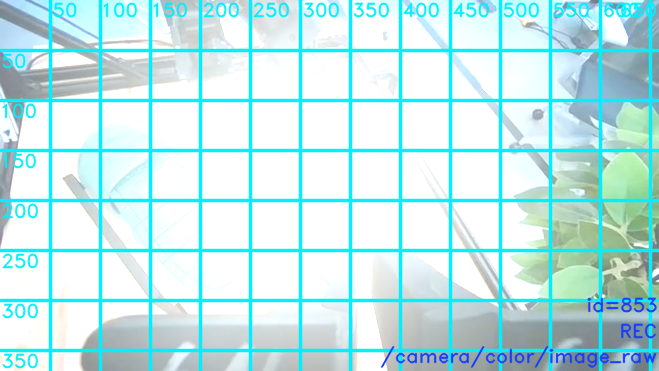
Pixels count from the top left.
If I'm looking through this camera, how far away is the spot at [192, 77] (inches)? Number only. 29.7
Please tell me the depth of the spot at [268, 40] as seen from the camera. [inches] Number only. 15.5
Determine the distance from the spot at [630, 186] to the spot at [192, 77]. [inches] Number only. 31.1
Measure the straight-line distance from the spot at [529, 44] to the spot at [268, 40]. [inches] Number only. 122.2
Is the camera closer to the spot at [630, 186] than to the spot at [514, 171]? yes
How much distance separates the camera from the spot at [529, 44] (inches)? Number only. 109.6
